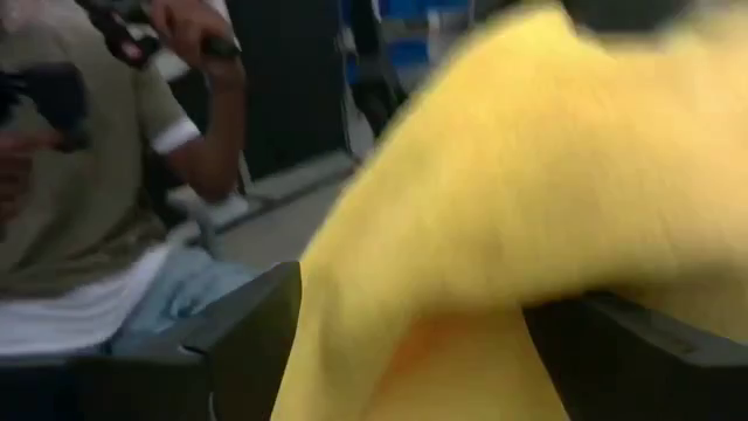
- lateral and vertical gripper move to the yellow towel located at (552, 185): Right: 2.4cm / up: 3.4cm.
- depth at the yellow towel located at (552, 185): 7.6cm.
